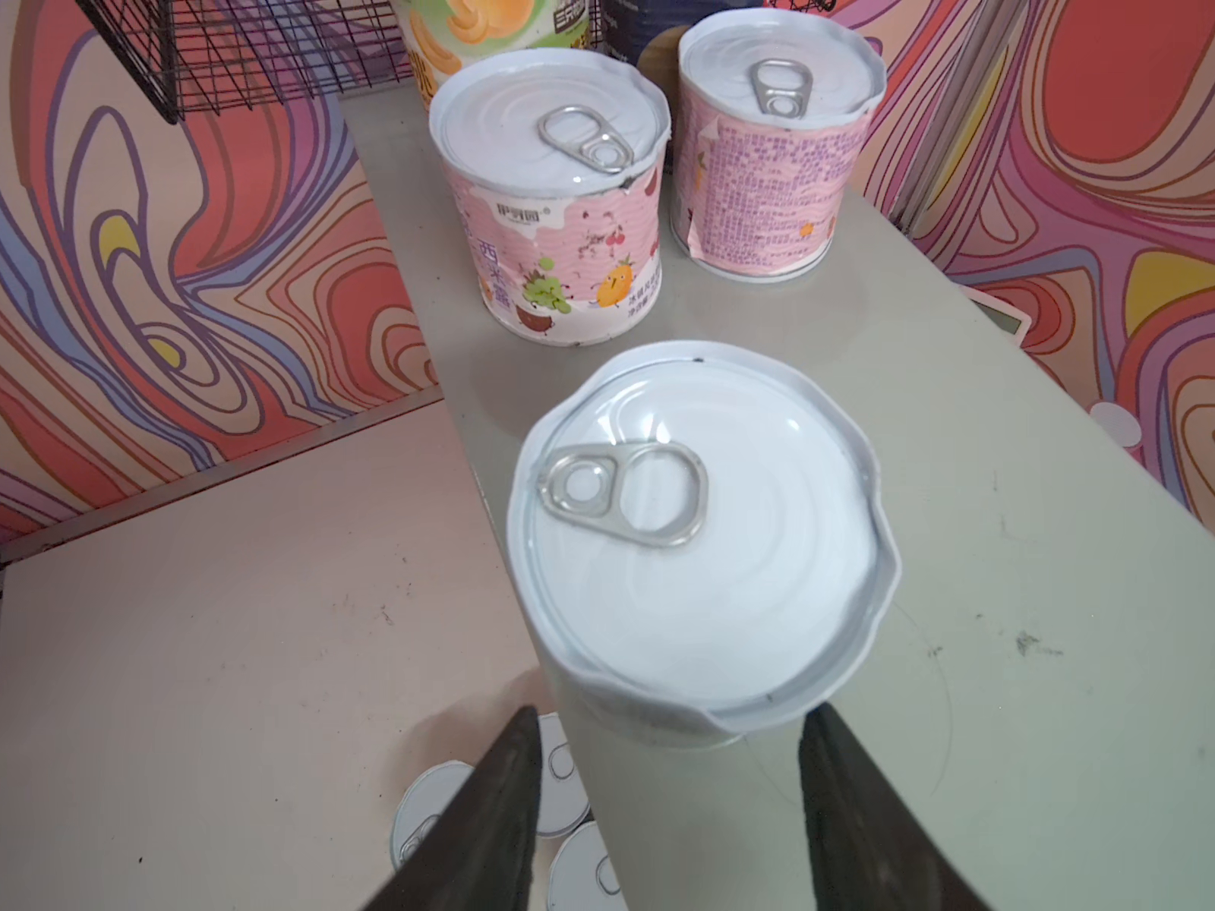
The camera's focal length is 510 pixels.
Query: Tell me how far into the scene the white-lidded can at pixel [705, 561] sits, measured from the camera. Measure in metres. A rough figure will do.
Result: I'd say 0.10 metres.
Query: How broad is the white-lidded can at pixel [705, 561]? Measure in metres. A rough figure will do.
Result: Somewhere near 0.08 metres.
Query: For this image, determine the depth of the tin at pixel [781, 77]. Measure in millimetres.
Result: Maybe 181 millimetres.
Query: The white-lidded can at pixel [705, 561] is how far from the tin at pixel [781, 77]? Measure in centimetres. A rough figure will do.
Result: 17 centimetres
